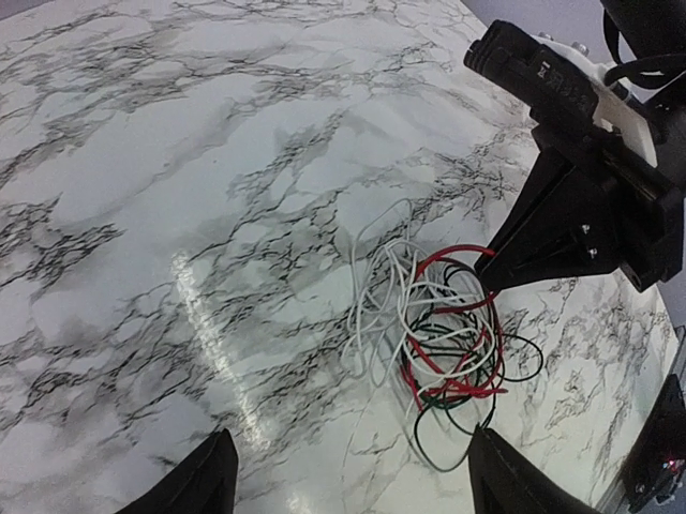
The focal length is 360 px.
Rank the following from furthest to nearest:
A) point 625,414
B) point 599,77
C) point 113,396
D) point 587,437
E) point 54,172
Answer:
point 625,414, point 587,437, point 54,172, point 113,396, point 599,77

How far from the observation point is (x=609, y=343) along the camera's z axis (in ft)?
1.007

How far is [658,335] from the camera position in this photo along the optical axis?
0.355 meters

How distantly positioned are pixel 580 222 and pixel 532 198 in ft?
0.091

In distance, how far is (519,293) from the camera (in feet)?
0.921

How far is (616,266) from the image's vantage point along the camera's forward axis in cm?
15.8

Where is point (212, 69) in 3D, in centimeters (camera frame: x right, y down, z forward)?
(-11.4, -16.3, 25.7)

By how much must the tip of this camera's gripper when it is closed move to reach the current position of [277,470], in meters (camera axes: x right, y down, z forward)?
(-0.041, 0.061, 0.083)

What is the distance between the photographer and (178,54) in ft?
0.825

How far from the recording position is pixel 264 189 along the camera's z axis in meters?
0.234

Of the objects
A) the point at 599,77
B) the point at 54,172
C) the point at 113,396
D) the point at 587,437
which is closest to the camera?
the point at 599,77

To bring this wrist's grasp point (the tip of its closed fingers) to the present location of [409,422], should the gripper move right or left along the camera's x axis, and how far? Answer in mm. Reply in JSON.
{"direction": "right", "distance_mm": 37}

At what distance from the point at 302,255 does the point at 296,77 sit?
0.166 metres

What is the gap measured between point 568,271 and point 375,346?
124 millimetres

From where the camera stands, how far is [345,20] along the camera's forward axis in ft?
1.119

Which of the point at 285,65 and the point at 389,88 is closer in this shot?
the point at 285,65

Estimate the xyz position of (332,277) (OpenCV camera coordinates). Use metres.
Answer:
(-0.011, 0.009, 0.229)

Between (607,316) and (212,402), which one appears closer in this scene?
(212,402)

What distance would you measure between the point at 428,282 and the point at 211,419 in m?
0.166

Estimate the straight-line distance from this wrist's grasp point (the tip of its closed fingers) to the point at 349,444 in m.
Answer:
0.115

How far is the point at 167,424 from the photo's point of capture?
6.50 inches

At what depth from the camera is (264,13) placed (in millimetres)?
305

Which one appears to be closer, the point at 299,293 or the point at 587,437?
the point at 299,293

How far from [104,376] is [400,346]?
18.0 centimetres

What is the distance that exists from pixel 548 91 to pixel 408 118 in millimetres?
216

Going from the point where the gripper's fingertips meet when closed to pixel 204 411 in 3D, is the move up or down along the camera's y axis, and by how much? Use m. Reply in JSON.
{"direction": "down", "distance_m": 0.027}

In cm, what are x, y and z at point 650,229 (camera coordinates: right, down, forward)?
(14.0, -1.6, 12.8)
